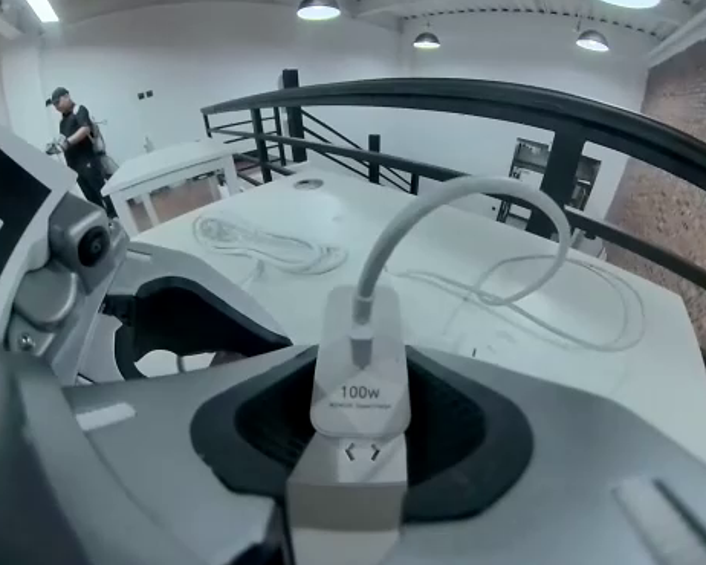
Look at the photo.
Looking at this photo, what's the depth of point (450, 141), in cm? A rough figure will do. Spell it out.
three hundred eighty-five centimetres
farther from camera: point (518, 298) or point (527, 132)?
point (527, 132)
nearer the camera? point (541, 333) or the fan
not in the image
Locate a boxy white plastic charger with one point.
(359, 379)
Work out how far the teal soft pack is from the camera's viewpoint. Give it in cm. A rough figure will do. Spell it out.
not in the image
